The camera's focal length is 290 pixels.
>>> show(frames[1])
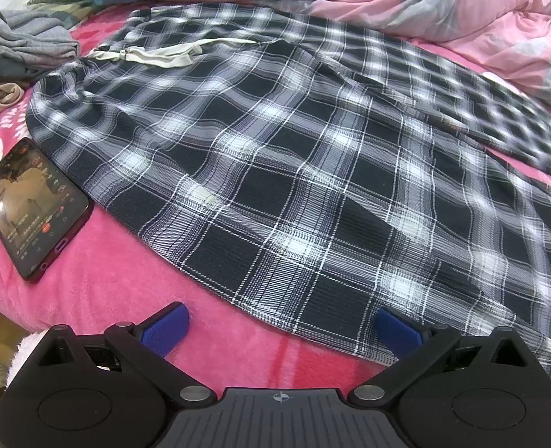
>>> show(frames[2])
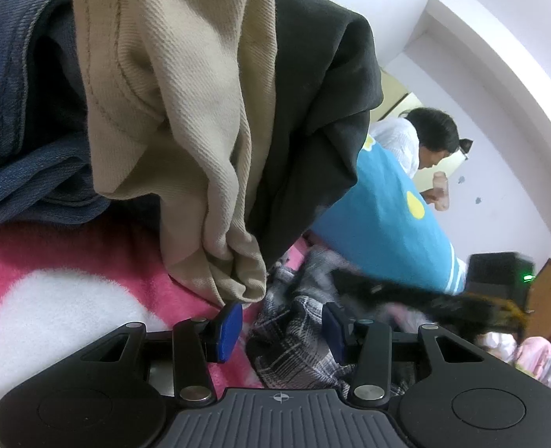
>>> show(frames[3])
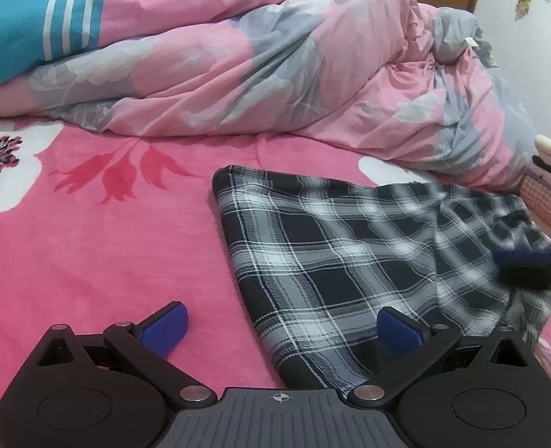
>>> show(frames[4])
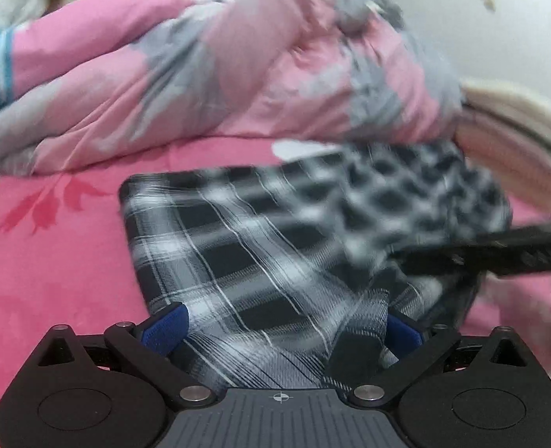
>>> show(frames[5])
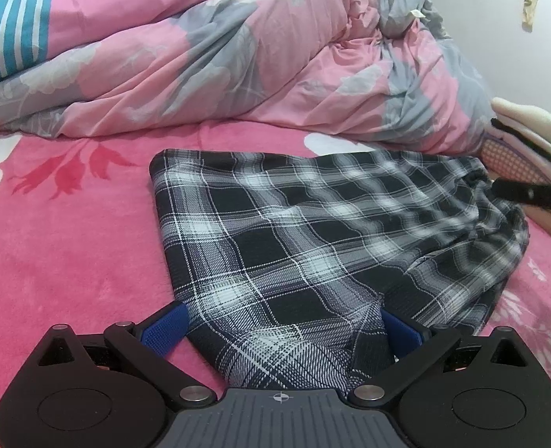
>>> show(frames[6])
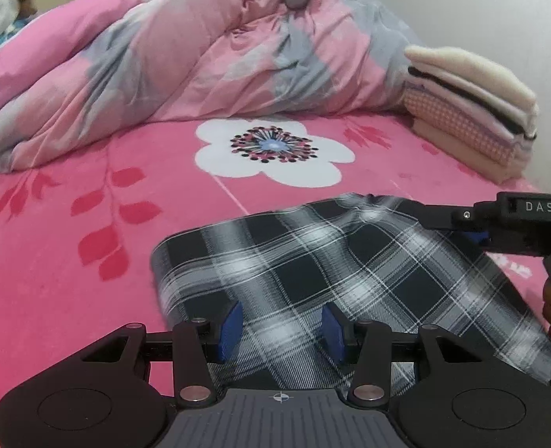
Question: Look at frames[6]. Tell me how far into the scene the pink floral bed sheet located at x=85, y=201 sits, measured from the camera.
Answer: 0.306 m

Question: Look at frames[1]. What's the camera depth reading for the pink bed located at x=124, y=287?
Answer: 0.150 m

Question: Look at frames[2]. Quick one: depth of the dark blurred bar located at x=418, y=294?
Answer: 0.221 m

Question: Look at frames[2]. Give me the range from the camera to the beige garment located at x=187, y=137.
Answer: 0.068 m

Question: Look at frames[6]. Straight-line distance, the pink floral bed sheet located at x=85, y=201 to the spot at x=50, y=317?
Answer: 0.170 m

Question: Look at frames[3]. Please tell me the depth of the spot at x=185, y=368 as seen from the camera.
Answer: 0.121 m

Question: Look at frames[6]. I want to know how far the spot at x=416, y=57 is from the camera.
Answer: 0.510 m

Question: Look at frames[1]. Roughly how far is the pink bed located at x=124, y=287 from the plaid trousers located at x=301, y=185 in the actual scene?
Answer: 0.126 m

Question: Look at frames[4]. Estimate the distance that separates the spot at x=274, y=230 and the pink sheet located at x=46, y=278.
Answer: 0.179 m

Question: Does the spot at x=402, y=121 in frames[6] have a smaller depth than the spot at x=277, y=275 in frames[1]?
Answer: no

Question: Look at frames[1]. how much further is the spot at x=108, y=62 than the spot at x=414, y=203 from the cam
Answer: 0.113 m

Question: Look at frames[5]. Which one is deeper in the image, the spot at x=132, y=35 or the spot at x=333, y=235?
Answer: the spot at x=132, y=35

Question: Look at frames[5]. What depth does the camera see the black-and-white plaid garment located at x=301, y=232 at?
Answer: 0.215 m

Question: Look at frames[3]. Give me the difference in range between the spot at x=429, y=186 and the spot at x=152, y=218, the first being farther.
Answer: 0.145 m

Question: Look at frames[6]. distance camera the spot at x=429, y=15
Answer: 1.117 m

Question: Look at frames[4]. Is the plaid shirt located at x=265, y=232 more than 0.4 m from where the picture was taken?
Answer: no

